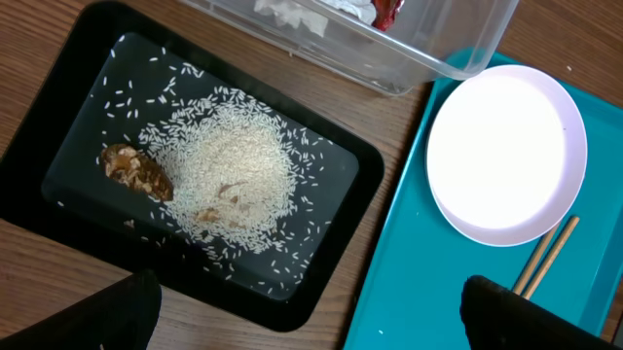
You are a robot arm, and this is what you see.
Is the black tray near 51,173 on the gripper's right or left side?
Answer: left
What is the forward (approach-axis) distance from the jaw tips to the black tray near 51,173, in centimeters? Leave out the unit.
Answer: 17.1
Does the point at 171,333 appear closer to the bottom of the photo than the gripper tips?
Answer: yes
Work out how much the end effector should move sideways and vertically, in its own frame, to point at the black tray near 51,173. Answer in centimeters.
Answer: 22.4 left; 4.4 down
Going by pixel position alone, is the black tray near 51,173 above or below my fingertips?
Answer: above
